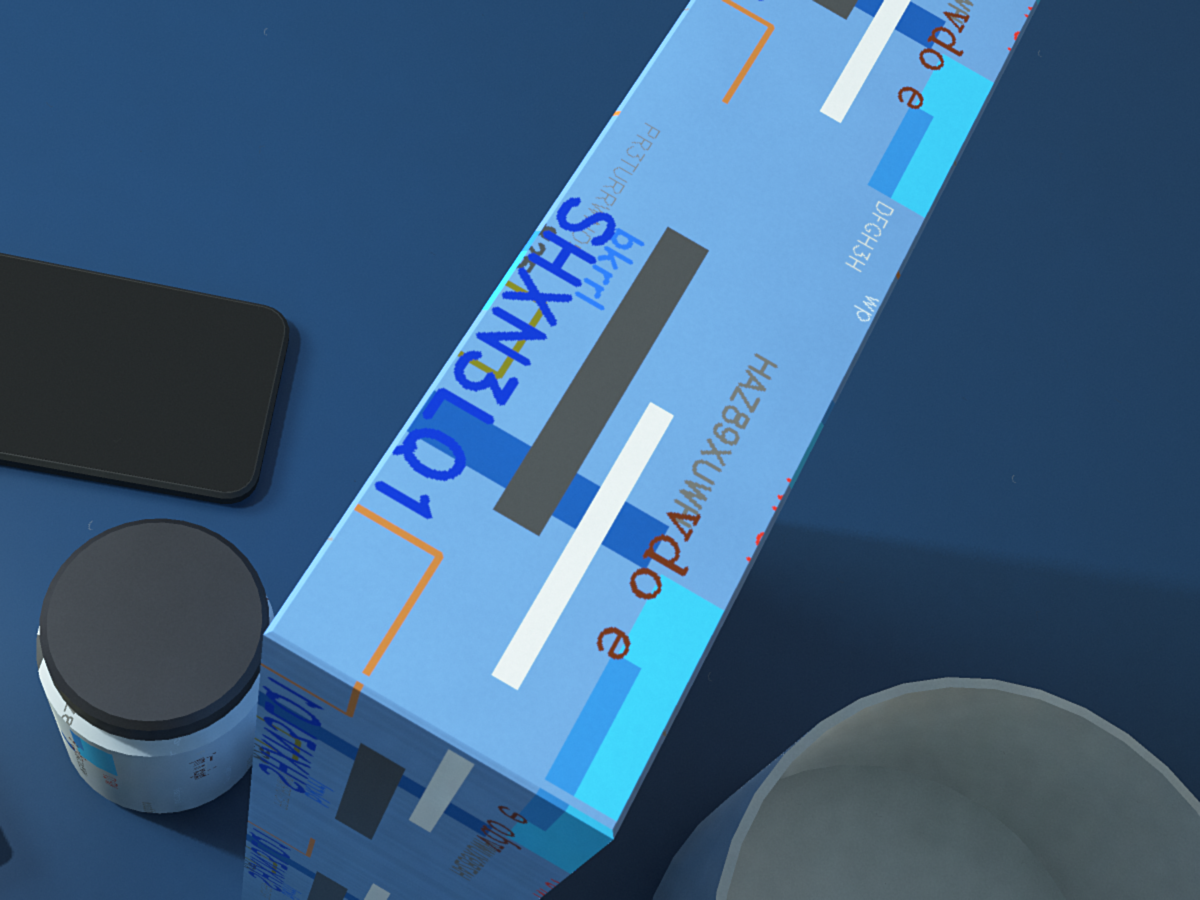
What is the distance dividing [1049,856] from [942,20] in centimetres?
35.0

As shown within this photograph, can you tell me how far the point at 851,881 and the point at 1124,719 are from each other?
0.425ft

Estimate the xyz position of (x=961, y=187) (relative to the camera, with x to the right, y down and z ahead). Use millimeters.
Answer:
(154, -112, 659)

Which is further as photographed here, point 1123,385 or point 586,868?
point 1123,385

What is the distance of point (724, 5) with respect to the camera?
262mm

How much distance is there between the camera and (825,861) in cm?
52.1

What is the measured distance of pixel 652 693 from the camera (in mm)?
209

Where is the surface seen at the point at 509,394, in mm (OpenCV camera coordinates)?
(-13, -8, 223)

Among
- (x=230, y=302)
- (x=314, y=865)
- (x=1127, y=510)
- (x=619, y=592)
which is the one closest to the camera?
(x=619, y=592)

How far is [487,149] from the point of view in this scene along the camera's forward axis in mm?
613

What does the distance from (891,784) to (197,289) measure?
0.304 metres

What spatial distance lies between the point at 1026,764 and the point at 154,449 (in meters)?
0.308

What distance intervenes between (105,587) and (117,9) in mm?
292

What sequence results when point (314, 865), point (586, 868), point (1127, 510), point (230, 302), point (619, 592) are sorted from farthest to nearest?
1. point (1127, 510)
2. point (230, 302)
3. point (586, 868)
4. point (314, 865)
5. point (619, 592)

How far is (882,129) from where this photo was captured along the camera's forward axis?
25.8 centimetres

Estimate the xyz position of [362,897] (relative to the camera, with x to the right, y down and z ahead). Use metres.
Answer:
(-0.049, 0.093, 0.322)

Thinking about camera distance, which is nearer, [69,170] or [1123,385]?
[69,170]

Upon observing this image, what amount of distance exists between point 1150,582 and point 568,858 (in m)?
0.438

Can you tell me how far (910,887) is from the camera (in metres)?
0.523

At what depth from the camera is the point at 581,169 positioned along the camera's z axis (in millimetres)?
242

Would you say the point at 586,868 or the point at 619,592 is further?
the point at 586,868

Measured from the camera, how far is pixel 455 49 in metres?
0.630

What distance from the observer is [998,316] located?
635 millimetres
